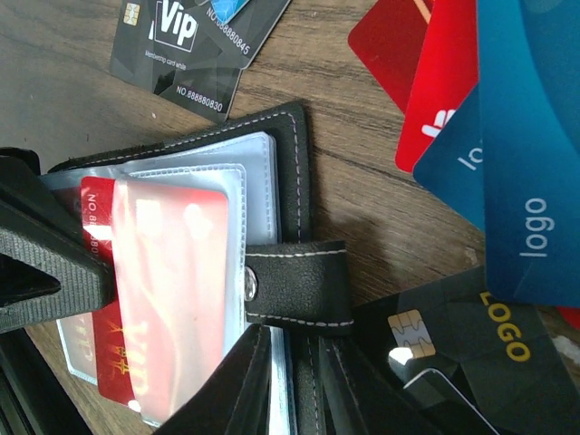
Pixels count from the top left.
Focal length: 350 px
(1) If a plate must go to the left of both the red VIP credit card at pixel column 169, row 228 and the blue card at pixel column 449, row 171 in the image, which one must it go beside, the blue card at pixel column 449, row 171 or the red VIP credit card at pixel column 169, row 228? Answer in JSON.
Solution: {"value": "the red VIP credit card"}
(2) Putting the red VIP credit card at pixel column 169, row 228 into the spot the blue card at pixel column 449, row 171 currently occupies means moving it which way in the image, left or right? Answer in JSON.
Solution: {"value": "right"}
